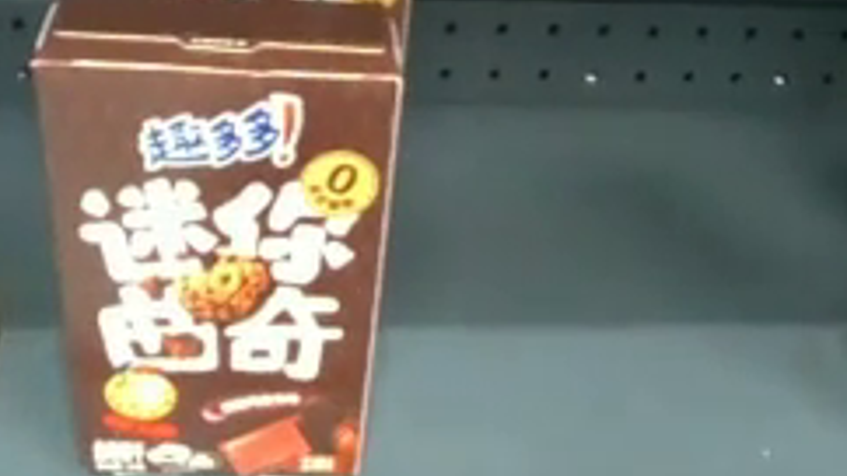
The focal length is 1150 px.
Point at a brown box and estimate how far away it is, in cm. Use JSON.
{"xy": [218, 96], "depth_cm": 28.2}
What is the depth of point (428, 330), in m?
0.437
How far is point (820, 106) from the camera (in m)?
0.581
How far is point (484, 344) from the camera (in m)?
0.433
